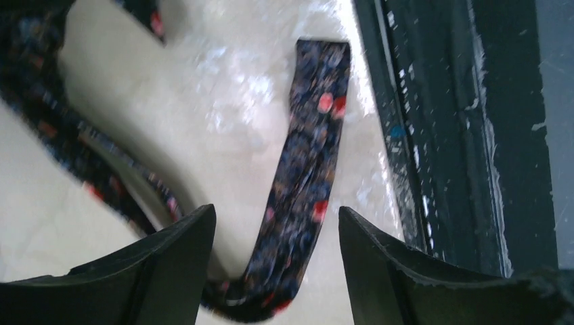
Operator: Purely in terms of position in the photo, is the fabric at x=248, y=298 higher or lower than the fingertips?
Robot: In the photo, the fabric at x=248, y=298 appears lower than the fingertips.
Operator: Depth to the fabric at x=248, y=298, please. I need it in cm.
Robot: 25.3 centimetres.
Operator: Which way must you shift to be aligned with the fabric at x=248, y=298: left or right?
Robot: Left for the fabric at x=248, y=298.
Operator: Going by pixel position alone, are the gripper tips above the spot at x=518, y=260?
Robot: Yes.
